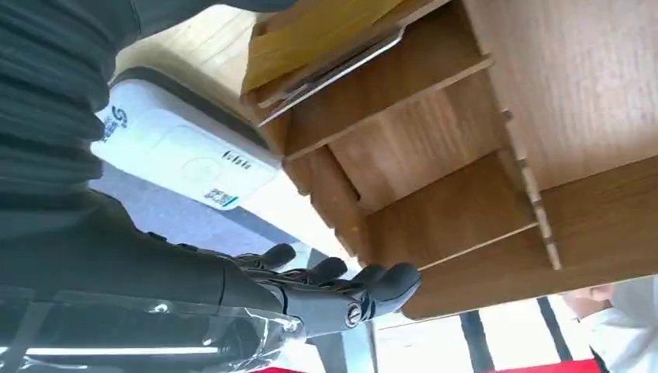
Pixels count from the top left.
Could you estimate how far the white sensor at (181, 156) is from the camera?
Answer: It's about 237 mm away.
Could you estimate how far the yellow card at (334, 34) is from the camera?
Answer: It's about 144 mm away.
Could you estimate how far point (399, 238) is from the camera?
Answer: It's about 215 mm away.
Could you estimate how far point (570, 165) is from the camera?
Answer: It's about 198 mm away.
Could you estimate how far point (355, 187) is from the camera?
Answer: It's about 227 mm away.
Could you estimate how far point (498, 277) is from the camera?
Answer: It's about 198 mm away.
